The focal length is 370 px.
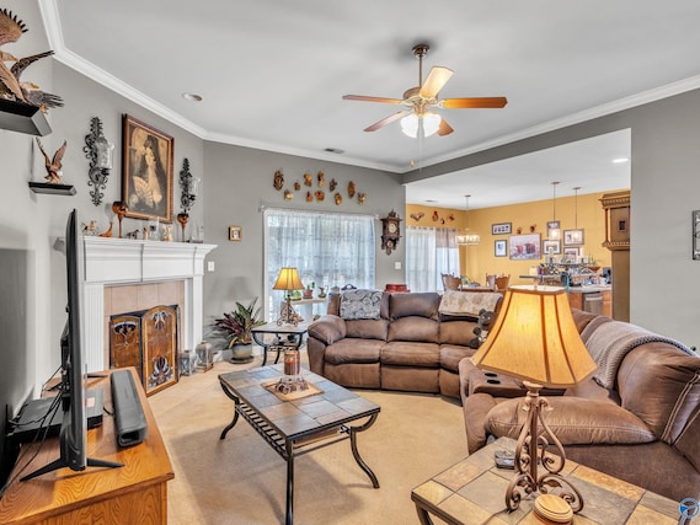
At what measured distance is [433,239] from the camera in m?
8.73

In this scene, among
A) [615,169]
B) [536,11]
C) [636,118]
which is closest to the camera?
[536,11]

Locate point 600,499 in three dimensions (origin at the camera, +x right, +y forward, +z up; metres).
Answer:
(0.77, 1.10, -0.73)

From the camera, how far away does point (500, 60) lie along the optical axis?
273 cm

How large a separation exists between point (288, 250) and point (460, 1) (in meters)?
3.63

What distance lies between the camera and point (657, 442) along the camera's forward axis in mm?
1470

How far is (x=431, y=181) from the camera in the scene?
5.92 m

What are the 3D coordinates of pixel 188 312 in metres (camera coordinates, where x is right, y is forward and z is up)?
(-1.79, 4.16, -0.56)

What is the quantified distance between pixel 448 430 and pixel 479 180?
4.29 meters

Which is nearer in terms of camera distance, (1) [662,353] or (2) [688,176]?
(1) [662,353]

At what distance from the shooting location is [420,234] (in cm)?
854

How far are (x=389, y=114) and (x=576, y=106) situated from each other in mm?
1812

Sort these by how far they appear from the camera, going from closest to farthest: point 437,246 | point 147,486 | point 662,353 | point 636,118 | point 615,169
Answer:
point 147,486 → point 662,353 → point 636,118 → point 615,169 → point 437,246

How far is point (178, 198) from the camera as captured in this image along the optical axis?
13.6 ft

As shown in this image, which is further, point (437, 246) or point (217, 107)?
point (437, 246)

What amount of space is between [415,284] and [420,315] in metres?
4.31

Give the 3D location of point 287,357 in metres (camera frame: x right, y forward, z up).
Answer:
(-0.39, 2.35, -0.60)

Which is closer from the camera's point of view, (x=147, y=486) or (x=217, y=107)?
(x=147, y=486)

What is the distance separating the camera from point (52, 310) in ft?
9.01

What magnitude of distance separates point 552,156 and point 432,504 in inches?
177

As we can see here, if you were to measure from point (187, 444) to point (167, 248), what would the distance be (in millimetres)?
1934

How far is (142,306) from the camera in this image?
3548mm

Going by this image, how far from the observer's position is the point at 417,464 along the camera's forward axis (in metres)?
2.27
